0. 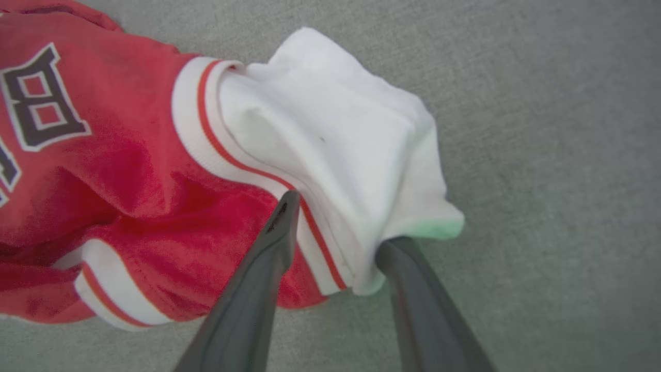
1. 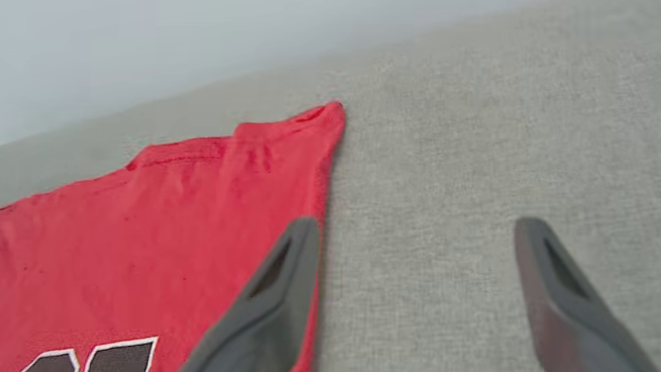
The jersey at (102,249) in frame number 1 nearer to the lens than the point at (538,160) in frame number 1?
no
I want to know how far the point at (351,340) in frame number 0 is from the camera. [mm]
108
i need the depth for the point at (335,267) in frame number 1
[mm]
256
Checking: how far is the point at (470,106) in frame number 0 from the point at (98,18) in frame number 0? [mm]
251
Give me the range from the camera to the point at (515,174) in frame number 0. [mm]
99
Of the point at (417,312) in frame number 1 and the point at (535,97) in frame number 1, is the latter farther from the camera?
yes
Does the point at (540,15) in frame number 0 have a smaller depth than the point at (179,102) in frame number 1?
yes
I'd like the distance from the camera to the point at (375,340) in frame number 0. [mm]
105
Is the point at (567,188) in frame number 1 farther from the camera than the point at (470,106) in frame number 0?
yes
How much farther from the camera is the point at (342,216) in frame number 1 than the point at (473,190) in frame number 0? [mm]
175
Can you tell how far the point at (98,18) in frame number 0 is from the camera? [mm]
171
